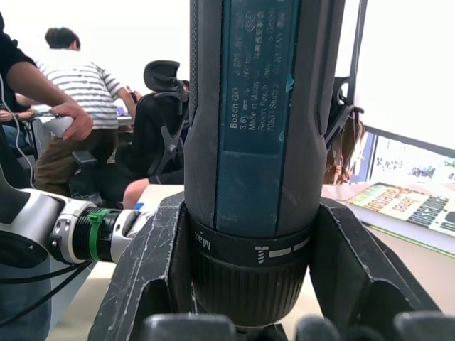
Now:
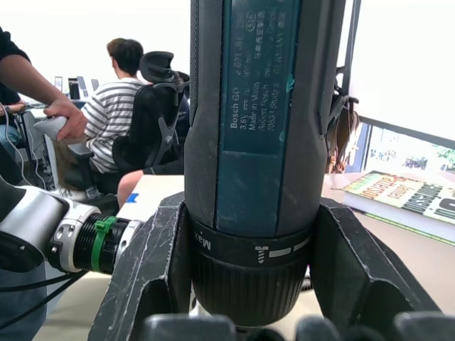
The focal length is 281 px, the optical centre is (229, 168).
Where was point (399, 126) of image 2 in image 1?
[404, 136]
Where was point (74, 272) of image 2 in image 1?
moved
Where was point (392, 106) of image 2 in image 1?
[397, 116]
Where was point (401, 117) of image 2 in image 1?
[407, 127]
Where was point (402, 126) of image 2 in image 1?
[407, 136]
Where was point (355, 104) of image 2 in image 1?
[360, 113]
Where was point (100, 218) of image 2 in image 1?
moved
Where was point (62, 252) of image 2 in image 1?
moved
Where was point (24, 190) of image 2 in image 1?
moved
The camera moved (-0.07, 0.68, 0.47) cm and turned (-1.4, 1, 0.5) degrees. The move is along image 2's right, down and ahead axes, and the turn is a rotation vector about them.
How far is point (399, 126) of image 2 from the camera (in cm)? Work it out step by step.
Match in image 1: (404, 136)
Lens distortion: small
With the camera's turn undone = (404, 136) rotated by (1.4, -1, -0.5) degrees = (397, 128)
Shift in x = 397 - 399 = -2 px, too small to triangulate
Estimated depth ≈ 111.3 cm
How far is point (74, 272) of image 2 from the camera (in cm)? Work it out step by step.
Match in image 1: it moved, so can't triangulate
Estimated depth ≈ 26.3 cm
